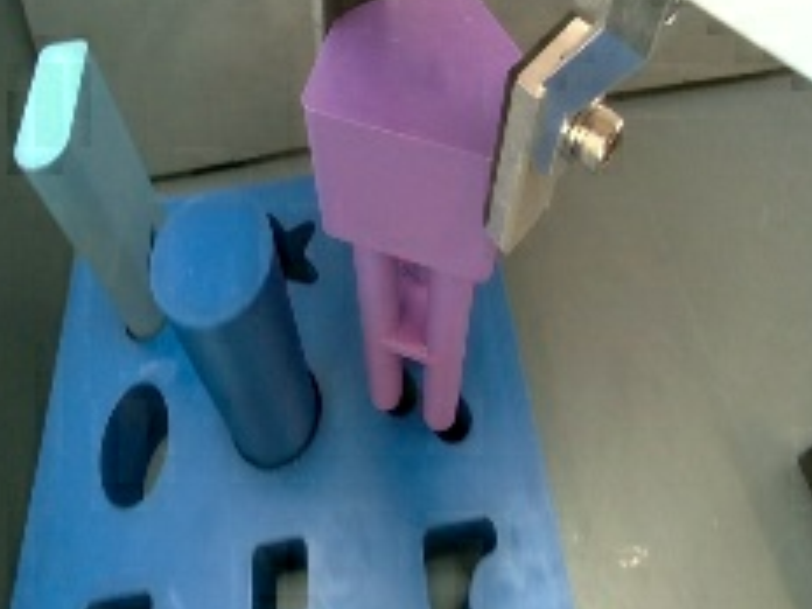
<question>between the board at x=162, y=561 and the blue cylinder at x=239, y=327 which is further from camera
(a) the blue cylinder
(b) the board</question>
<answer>b</answer>
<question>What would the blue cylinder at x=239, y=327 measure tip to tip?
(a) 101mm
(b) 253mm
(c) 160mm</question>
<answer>a</answer>
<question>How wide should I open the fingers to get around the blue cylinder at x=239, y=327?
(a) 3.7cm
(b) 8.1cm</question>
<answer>a</answer>
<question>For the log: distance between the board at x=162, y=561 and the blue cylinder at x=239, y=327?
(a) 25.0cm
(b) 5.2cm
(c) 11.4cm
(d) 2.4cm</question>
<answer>c</answer>
